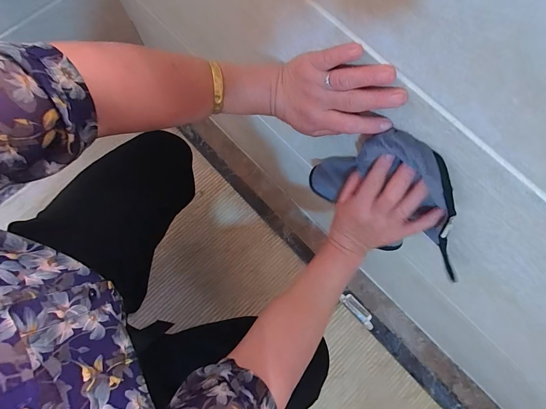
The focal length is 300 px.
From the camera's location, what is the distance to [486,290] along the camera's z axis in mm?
392

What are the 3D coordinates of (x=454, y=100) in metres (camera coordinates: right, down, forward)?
(0.145, -0.084, 0.237)

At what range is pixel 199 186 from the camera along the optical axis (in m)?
0.800

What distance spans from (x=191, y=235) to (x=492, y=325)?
647mm

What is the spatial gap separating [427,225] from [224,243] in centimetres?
53.7

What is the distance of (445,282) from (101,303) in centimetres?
48.0

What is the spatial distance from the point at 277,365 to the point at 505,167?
0.305m

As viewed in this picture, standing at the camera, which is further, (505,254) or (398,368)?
(398,368)

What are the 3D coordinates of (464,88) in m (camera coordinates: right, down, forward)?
(0.144, -0.088, 0.223)

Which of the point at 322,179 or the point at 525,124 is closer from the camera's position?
the point at 525,124

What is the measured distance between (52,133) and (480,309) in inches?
22.89

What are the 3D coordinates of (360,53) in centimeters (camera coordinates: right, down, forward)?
(8.0, -13.8, 27.1)

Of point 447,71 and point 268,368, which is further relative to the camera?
point 268,368

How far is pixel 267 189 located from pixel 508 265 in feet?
1.902

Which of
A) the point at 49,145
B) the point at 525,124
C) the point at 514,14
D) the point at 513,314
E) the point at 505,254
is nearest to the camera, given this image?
the point at 514,14

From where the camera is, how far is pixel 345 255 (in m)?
0.402

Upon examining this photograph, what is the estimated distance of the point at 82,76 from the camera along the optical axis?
266 mm

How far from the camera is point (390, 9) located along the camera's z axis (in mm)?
227

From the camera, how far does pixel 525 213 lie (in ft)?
0.868

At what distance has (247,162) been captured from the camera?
2.786 feet

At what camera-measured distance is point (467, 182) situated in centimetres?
28.8

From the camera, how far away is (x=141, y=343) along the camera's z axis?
0.449 metres

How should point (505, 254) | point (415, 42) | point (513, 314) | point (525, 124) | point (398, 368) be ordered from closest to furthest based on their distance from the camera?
point (525, 124) → point (415, 42) → point (505, 254) → point (513, 314) → point (398, 368)
